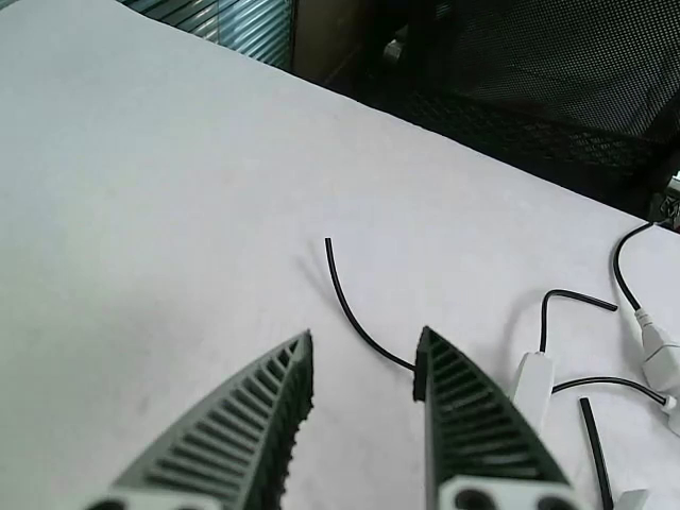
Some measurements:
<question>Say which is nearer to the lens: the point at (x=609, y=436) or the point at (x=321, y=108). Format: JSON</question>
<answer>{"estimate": "point at (x=609, y=436)"}</answer>
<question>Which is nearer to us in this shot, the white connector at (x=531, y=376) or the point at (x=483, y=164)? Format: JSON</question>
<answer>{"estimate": "white connector at (x=531, y=376)"}</answer>
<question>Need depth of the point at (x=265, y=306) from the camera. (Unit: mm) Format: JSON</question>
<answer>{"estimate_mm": 319}</answer>
